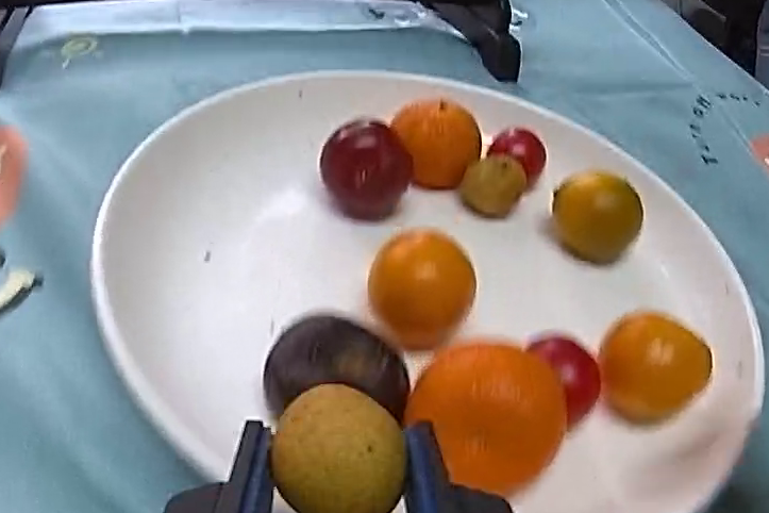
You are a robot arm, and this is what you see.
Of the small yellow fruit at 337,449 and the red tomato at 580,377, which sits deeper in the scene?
the red tomato
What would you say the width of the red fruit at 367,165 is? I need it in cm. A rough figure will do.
about 4 cm
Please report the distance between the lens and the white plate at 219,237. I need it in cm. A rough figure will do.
about 26 cm
